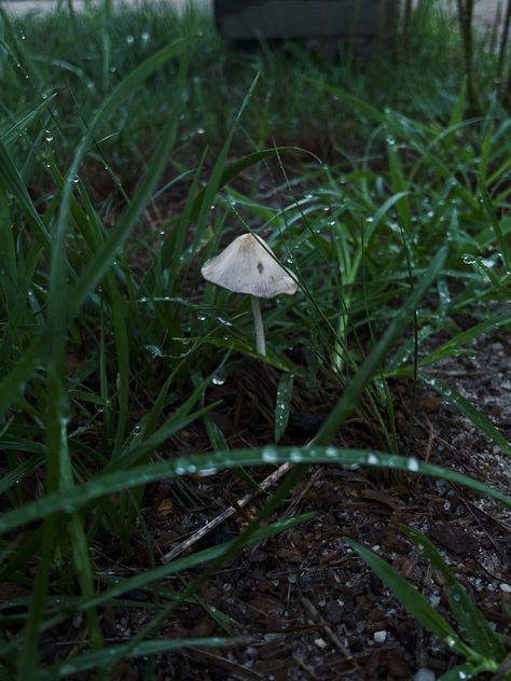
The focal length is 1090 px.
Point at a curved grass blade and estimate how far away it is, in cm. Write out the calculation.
Location: (126, 653)
Endpoints: (40, 672), (234, 640)
Size in pixels = sqrt((234 - 40)^2 + (672 - 640)^2) = 197 px
True size ≈ 5.6 cm
Distance = focal length * true size / size in pixels = 1090 * 5.6 / 197 = 31.0 cm
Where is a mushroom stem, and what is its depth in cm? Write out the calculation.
Location: (258, 327)
Endpoints: (253, 295), (263, 356)
Size in pixels = sqrt((263 - 253)^2 + (356 - 295)^2) = 62 px
True size ≈ 2.4 cm
Distance = focal length * true size / size in pixels = 1090 * 2.4 / 62 = 42.2 cm
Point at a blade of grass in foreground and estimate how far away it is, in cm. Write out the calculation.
Location: (380, 353)
Endpoints: (315, 444), (446, 250)
Size in pixels = sqrt((446 - 315)^2 + (444 - 250)^2) = 234 px
True size ≈ 6.8 cm
Distance = focal length * true size / size in pixels = 1090 * 6.8 / 234 = 31.7 cm
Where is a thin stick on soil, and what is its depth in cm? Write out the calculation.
Location: (226, 513)
Endpoints: (164, 559), (290, 464)
Size in pixels = sqrt((290 - 164)^2 + (559 - 464)^2) = 158 px
True size ≈ 5.9 cm
Distance = focal length * true size / size in pixels = 1090 * 5.9 / 158 = 40.7 cm
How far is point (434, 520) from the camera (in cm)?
40.2
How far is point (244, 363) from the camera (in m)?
0.460
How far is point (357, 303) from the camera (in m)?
0.497
